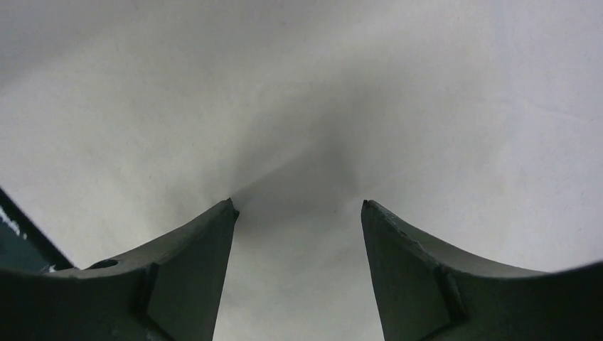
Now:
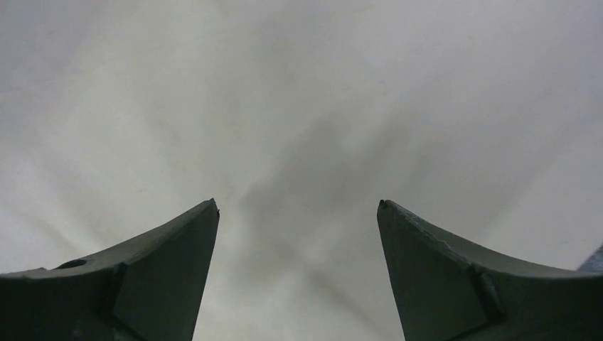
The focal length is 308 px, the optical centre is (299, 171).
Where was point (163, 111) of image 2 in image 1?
[376, 155]
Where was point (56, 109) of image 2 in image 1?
[254, 115]
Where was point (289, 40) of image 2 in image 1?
[522, 124]
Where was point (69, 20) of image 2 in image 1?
[312, 14]
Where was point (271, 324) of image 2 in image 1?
out of view
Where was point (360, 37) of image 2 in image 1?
[578, 142]
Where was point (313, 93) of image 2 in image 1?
[519, 182]
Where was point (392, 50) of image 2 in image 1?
[597, 163]
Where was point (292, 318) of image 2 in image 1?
out of view
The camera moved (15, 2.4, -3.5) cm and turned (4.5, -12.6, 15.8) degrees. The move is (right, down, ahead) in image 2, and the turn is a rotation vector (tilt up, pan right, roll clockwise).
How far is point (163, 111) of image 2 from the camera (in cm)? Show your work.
Match in image 1: (376, 155)
Lens distortion: small
Without the rotation = (376, 155) rotated by (-4.5, 12.6, -15.8) degrees = (447, 147)
Parallax in x = 447 − 163 = 284 px
Pixels from centre = 447 − 299 = 148 px
Depth = (focal length × move right − pixels from centre × move ahead) / parallax = (308 × 15 − 148 × (-3.5)) / 284 = (4620 − (-518)) / 284 = 5138 / 284 = 18.1 cm
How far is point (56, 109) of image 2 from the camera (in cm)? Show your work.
Match in image 1: (254, 115)
Lens distortion: small
Without the rotation = (254, 115) rotated by (-4.5, 12.6, -15.8) degrees = (311, 145)
Parallax in x = 311 − 56 = 255 px
Pixels from centre = 311 − 299 = 12 px
Depth = (focal length × move right − pixels from centre × move ahead) / parallax = (308 × 15 − 12 × (-3.5)) / 255 = (4620 − (-42)) / 255 = 4662 / 255 = 18.3 cm
